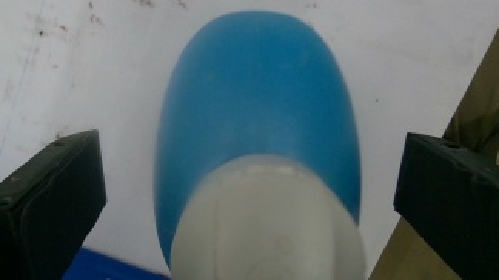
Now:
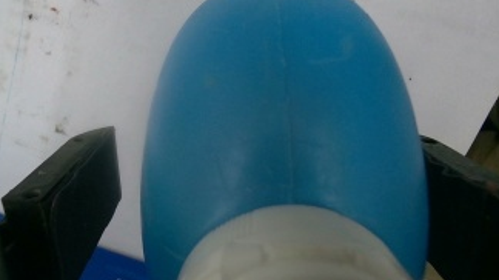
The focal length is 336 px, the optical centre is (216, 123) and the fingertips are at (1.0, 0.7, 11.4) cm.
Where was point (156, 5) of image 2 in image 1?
[155, 28]
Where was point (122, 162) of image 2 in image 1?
[107, 165]
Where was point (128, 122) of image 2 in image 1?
[123, 131]
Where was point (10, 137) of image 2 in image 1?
[12, 142]
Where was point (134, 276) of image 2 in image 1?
[123, 276]
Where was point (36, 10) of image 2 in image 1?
[46, 27]
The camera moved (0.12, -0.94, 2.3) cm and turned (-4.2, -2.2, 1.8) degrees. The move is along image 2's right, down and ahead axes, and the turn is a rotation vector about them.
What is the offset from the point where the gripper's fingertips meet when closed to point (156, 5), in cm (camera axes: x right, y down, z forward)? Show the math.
In image 1: (155, 28)
Lens distortion: small
Corrected for the turn = (155, 28) rotated by (4.2, 2.2, -1.8) degrees = (164, 3)
Disparity in x = 164 - 156 = 8 px, too small to triangulate
Depth by eye ≈ 20.7 cm
Right of the camera = (x - centre x) · depth / focal length = (156 - 216) · 20.7 / 336 = -3.7 cm
Down from the camera = (y - centre y) · depth / focal length = (5 - 123) · 20.7 / 336 = -7.3 cm
Offset = (right, down, depth) - fingertips = (-3.7, -7.3, 20.7) - (1.0, 0.7, 11.4) = (-4.7, -8.0, 9.3) cm
Between the fingers? no
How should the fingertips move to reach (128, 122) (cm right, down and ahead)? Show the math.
In image 1: (123, 131)
Lens distortion: small
Corrected for the turn = (123, 131) rotated by (4.2, 2.2, -1.8) degrees = (137, 109)
Disparity in y = 109 - 122 = -13 px
Pixels from centre = 109 - 123 = -14 px
Depth = (focal length · move down - pixels from centre · move ahead) / disparity = (336 · (-0.94) - (-14) · 2.3) / (-13) = (-315.84 - (-32.2)) / (-13) = -283.64 / (-13) = 21.8 cm
Right of the camera = (x - centre x) · depth / focal length = (128 - 216) · 21.8 / 336 = -5.7 cm
Down from the camera = (y - centre y) · depth / focal length = (122 - 123) · 21.8 / 336 = -0.1 cm
Offset = (right, down, depth) - fingertips = (-5.7, -0.1, 21.8) - (1.0, 0.7, 11.4) = (-6.7, -0.8, 10.4) cm
Between the fingers? no
